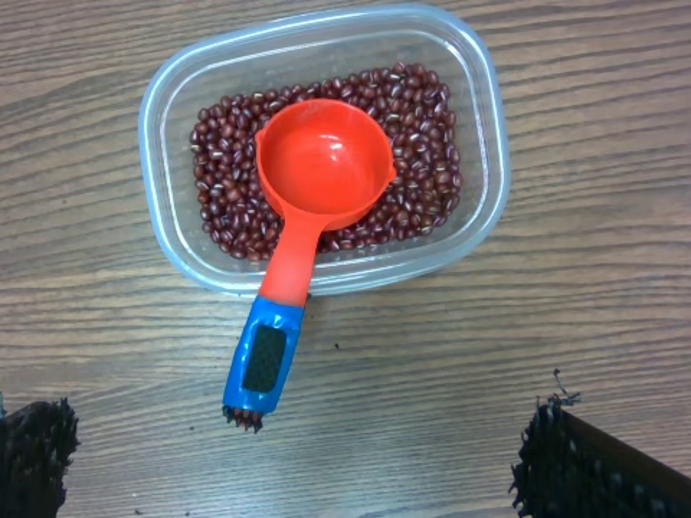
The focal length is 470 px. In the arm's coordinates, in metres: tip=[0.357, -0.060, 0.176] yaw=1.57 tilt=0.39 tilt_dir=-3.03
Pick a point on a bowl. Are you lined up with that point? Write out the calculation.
Bowl: pixel (301, 49)
Spot straight below the gripper: (318, 304)
Error right in the image ≈ -0.007 m
Error up in the image ≈ 0.125 m
Image right, in the arm's axes = (cos(yaw), sin(yaw)) = (cos(1.57), sin(1.57)) = (0.001, 1.000)
Image up, in the arm's axes = (-sin(yaw), cos(yaw)) = (-1.000, 0.001)
Move = error right × image right + error up × image up = -0.007 × (0.001, 1.000) + 0.125 × (-1.000, 0.001) = (-0.125, -0.007) m
Goal = tip + move = (0.357, -0.060) + (-0.125, -0.007) = (0.232, -0.067) m
Distance to move = √((-0.125)² + (-0.007)²) = 0.125 m
Lined up (within 0.02 m)? 0.125 ≥ 0.02, so no
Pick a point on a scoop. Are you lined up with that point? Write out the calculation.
Scoop: pixel (324, 156)
Spot straight below the gripper: (318, 304)
Error right in the image ≈ 0.003 m
Error up in the image ≈ 0.082 m
Image right, in the arm's axes = (cos(yaw), sin(yaw)) = (cos(1.57), sin(1.57)) = (0.001, 1.000)
Image up, in the arm's axes = (-sin(yaw), cos(yaw)) = (-1.000, 0.001)
Move = error right × image right + error up × image up = 0.003 × (0.001, 1.000) + 0.082 × (-1.000, 0.001) = (-0.082, 0.003) m
Goal = tip + move = (0.357, -0.060) + (-0.082, 0.003) = (0.275, -0.057) m
Distance to move = √((-0.082)² + 0.003²) = 0.082 m
Lined up (within 0.02 m)? 0.082 ≥ 0.02, so no
